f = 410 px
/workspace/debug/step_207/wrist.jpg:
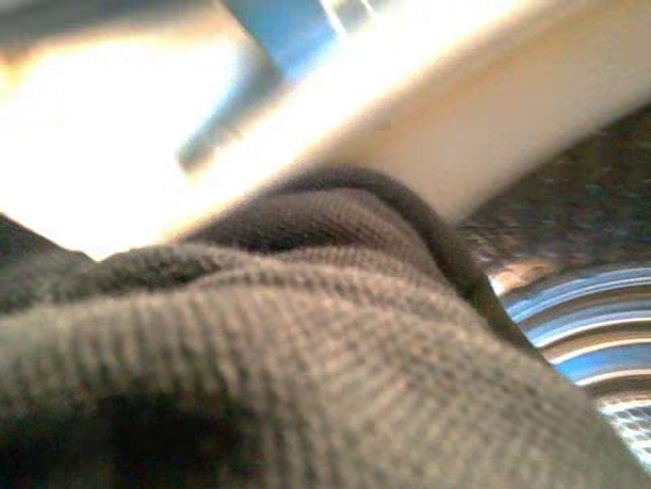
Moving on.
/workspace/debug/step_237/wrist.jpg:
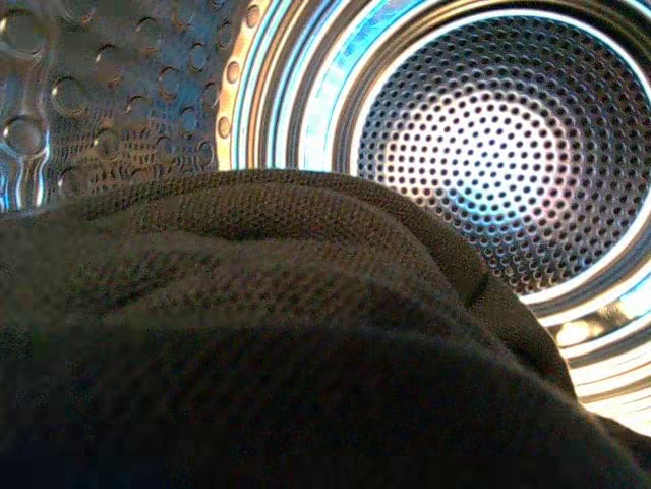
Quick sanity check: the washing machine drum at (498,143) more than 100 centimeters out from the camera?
no
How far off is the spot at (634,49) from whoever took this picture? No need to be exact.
39 centimeters
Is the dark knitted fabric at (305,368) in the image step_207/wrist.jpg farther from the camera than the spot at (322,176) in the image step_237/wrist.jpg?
no
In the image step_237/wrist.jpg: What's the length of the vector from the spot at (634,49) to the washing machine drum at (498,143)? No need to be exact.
14 centimeters
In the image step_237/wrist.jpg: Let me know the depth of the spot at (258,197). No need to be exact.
7 centimeters
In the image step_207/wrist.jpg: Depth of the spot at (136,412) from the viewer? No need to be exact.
5 centimeters
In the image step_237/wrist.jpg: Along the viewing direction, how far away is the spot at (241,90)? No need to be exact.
44 centimeters
